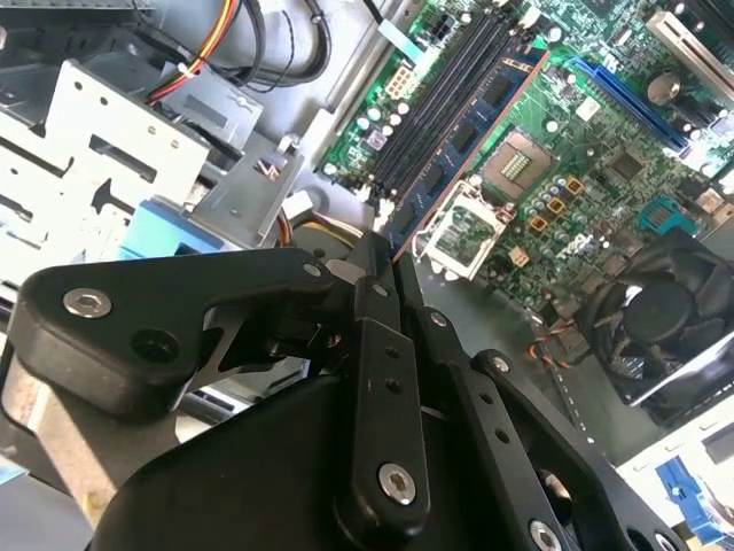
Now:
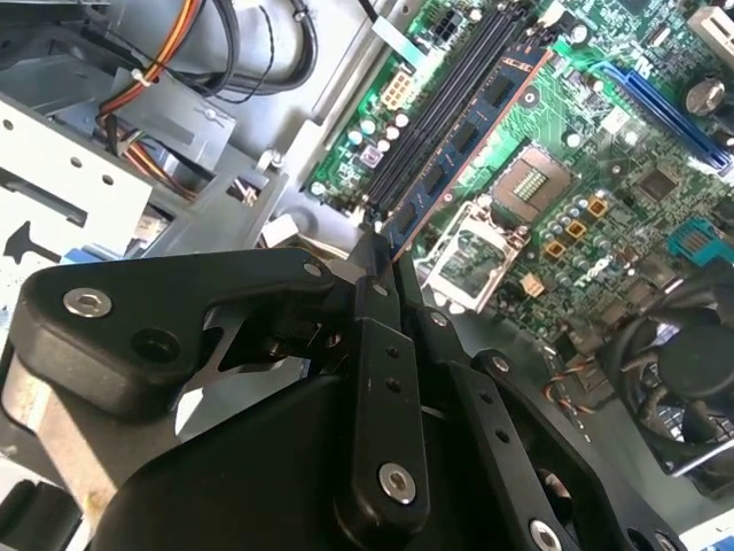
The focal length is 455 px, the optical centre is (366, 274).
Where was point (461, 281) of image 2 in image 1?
[455, 253]
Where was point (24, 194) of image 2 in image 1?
[108, 156]
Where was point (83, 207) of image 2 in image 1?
[153, 166]
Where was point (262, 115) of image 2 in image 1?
[282, 104]
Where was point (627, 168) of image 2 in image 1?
[600, 151]
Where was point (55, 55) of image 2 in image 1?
[114, 52]
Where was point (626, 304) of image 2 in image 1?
[604, 275]
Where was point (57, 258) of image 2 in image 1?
[131, 210]
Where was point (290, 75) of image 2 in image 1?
[307, 69]
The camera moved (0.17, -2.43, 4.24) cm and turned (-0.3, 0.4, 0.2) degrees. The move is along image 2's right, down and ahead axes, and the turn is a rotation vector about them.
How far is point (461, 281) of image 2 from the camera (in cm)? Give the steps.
Same point in image 1: (455, 253)
Lens distortion: small
With the camera's turn undone = (455, 253) rotated by (0.3, -0.4, -0.2) degrees = (452, 250)
Shift in y = 250 − 281 = -31 px
Pixels from centre = 250 − 274 = -24 px
Depth = (focal length × move down − pixels from centre × move ahead) / shift = (455 × (-2.43) − (-24) × 4.24) / (-31) = (-1105.65 − (-101.76)) / (-31) = -1003.89 / (-31) = 32.4 cm
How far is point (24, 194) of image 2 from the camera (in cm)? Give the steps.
Same point in image 1: (108, 156)
Lens distortion: small
With the camera's turn undone = (108, 156) rotated by (0.3, -0.4, -0.2) degrees = (103, 154)
Shift in x = 103 − 24 = 79 px
Pixels from centre = 103 − 366 = -263 px
Depth = (focal length × move right − pixels from centre × move ahead) / shift = (455 × 0.17 − (-263) × 4.24) / 79 = (77.35 − (-1115.12)) / 79 = 1192.47 / 79 = 15.1 cm
